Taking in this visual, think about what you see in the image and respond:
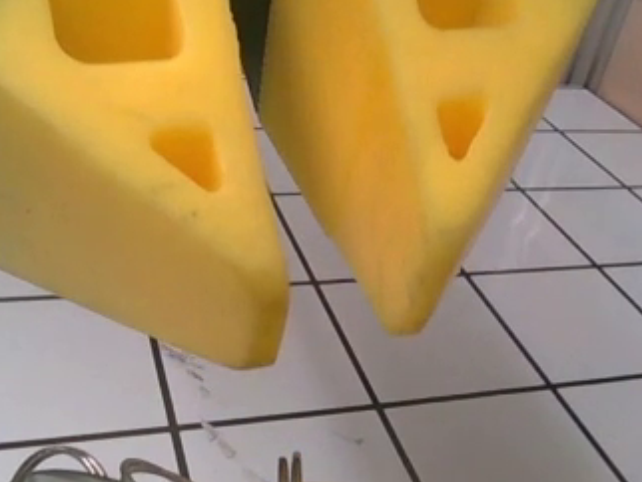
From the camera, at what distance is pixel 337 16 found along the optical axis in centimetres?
8.6

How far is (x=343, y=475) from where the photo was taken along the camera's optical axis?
1.133ft

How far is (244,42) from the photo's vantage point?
0.435ft

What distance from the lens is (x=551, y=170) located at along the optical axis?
0.65m

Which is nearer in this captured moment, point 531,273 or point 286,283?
point 286,283

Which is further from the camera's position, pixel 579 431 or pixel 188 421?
pixel 579 431

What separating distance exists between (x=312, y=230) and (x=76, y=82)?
0.45m

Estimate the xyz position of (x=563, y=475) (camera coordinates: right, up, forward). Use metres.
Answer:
(0.111, -0.108, 0.369)

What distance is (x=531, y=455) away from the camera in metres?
0.38

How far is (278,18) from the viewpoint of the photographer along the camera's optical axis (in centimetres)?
11.0

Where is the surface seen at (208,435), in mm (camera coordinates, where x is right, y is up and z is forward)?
(-51, -87, 349)

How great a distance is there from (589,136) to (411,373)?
0.41 metres

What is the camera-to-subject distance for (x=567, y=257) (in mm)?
536

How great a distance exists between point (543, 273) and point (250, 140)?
474mm

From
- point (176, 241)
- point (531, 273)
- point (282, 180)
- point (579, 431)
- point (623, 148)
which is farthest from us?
point (623, 148)

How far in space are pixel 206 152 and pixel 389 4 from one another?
0.92 inches

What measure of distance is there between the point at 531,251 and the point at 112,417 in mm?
308

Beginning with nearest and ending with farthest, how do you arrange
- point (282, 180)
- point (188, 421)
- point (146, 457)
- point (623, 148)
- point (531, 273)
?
point (146, 457), point (188, 421), point (531, 273), point (282, 180), point (623, 148)

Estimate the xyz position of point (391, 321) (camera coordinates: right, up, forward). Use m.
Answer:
(0.007, -0.008, 0.080)

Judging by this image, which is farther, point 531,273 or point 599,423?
point 531,273

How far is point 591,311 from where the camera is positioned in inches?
19.21

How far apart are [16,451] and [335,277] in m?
0.21

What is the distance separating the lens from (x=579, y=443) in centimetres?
38.9
